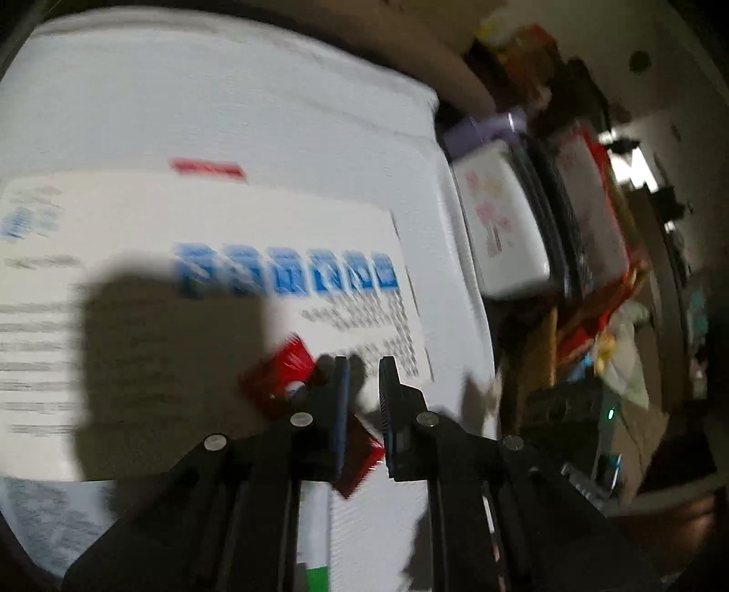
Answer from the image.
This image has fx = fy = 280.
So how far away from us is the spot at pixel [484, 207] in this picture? 0.263 meters
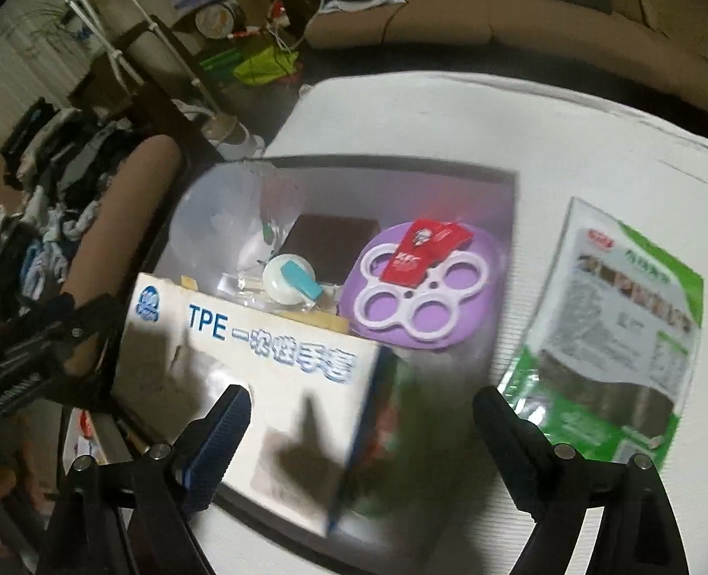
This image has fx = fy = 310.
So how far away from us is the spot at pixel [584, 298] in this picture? 0.233 meters
